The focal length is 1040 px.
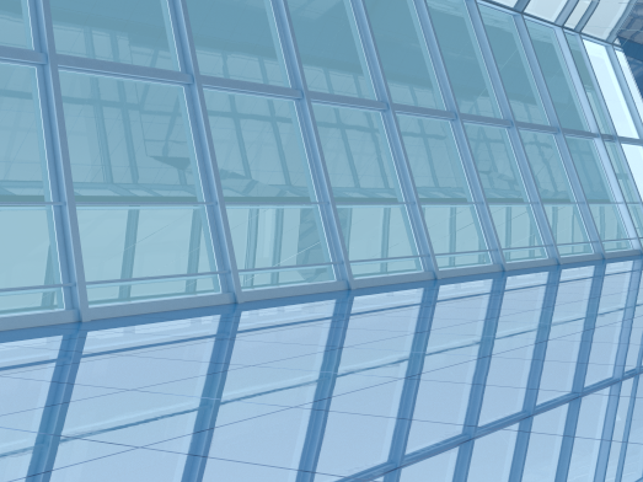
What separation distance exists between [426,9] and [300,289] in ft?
20.7

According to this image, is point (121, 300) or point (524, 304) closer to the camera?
point (524, 304)

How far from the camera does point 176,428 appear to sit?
477 centimetres

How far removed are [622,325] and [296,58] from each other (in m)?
5.98

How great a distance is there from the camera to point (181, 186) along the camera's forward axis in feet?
157

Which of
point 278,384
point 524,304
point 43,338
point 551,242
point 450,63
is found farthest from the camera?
point 450,63

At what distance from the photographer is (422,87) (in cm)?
4022

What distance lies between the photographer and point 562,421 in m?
4.75

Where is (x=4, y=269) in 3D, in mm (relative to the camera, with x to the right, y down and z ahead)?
(-14964, 1101, 53174)

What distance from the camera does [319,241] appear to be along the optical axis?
42406 mm

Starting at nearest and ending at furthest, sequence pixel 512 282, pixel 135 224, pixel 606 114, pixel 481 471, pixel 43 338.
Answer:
pixel 481 471 < pixel 43 338 < pixel 512 282 < pixel 606 114 < pixel 135 224

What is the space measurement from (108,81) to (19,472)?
48.0 meters

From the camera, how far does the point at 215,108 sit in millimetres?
46657

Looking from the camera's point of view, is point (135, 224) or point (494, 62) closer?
point (494, 62)

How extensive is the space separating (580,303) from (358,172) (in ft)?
102

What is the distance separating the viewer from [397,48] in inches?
1633

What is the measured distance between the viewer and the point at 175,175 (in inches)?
1889

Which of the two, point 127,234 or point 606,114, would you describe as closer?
point 606,114

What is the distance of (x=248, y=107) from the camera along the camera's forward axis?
45.5 meters

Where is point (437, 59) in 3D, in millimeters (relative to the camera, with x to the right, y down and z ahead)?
(1809, -2720, 16445)

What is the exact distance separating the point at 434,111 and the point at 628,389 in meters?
10.6

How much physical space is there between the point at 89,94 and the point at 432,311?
43.7m

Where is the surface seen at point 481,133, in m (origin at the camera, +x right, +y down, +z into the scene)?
(5.81, -3.74, 38.83)
